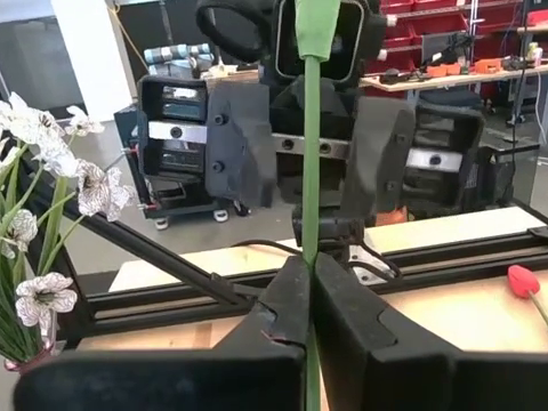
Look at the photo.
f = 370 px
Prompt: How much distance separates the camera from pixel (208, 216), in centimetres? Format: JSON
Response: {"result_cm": 270.3}

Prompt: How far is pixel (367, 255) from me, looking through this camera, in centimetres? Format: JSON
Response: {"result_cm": 52.7}

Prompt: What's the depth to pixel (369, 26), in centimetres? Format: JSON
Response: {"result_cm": 18.1}

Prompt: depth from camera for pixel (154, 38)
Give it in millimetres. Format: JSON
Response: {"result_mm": 3570}

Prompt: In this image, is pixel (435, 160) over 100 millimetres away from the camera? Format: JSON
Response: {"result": true}

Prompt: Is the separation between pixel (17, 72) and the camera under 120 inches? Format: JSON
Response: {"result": false}

